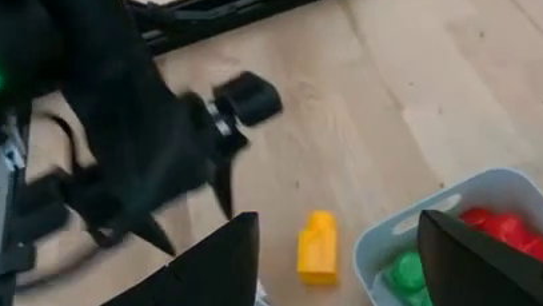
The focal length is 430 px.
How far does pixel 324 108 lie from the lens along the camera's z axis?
1.515 feet

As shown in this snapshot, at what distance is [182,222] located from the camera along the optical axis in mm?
427

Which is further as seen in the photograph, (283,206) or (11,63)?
(283,206)

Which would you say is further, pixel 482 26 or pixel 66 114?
pixel 66 114

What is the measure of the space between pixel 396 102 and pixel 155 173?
11.87 inches

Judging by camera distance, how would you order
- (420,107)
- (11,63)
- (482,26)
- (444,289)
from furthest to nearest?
(482,26), (420,107), (11,63), (444,289)

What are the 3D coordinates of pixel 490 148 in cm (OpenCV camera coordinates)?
(20.6, -0.4, 39.3)

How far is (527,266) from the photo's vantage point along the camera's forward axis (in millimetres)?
70

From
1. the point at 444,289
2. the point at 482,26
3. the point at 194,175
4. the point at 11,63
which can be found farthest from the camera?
the point at 482,26

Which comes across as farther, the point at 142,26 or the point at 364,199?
the point at 142,26

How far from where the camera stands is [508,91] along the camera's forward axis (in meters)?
0.422

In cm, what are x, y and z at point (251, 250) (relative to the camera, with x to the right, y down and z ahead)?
(-0.4, 2.1, 9.1)

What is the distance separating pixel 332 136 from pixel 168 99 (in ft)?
0.753

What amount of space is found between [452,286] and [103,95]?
206 millimetres

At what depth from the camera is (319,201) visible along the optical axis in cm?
40.6

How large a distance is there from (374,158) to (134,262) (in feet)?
0.819

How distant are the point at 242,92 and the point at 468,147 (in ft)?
0.775

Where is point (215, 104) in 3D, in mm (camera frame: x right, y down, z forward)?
(-38, -33, 300)

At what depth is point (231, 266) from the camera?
78 mm

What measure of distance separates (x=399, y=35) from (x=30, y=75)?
1.340 feet

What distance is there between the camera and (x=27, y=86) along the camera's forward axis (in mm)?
192

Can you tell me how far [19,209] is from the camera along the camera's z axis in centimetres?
25.5

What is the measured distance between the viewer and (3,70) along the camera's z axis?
18.0cm
